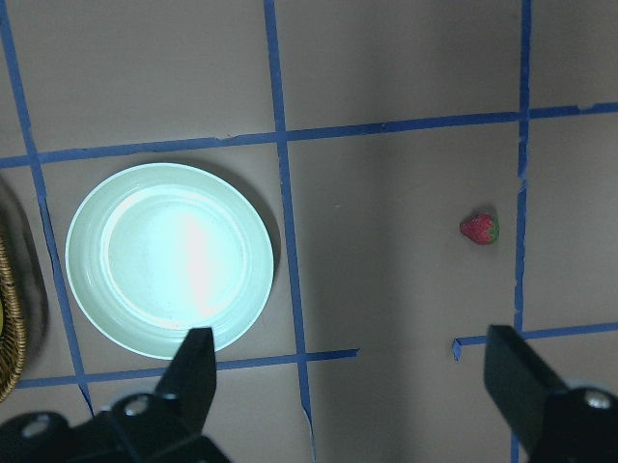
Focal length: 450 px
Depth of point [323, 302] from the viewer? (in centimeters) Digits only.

47.4

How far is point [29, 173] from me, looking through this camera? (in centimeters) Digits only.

43.0

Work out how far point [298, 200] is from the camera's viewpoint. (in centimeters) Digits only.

44.7

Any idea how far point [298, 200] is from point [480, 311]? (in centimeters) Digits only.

22.8

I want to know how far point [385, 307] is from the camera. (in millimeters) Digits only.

478

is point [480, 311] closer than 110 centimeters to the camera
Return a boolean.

True

